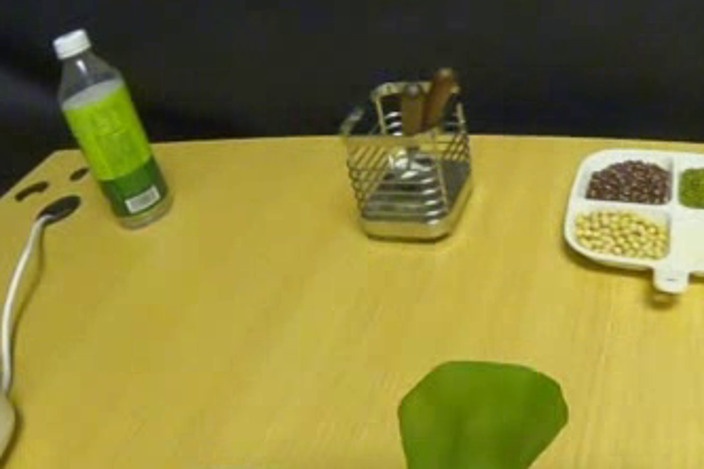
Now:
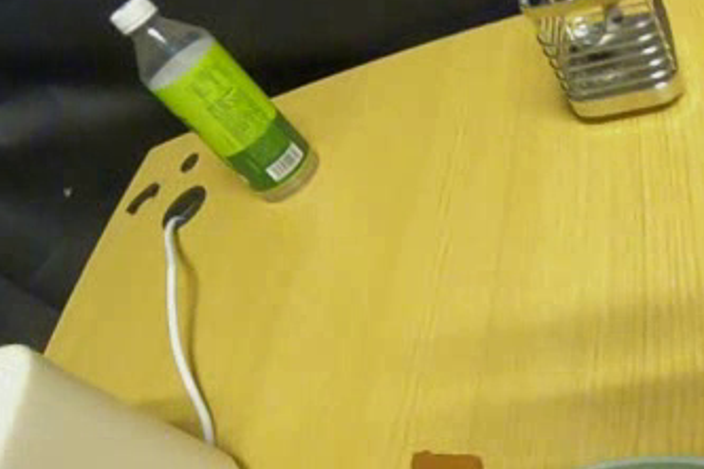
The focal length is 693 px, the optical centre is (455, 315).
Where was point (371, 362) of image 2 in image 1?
[133, 372]
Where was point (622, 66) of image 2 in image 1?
[416, 199]
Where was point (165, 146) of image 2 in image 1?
[64, 154]
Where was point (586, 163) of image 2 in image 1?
[354, 268]
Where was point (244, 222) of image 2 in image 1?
[96, 236]
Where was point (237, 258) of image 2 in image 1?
[80, 262]
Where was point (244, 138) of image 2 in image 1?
[117, 170]
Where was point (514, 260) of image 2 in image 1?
[264, 326]
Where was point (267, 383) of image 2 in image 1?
[56, 368]
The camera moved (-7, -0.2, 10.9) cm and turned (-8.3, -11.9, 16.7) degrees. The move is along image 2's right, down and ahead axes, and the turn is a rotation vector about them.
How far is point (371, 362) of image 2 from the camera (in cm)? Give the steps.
Same point in image 1: (133, 372)
Lens distortion: too large to triangulate
Estimated depth ≈ 38.2 cm
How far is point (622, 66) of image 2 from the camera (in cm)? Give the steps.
Same point in image 1: (416, 199)
Lens distortion: too large to triangulate
Estimated depth ≈ 39.5 cm
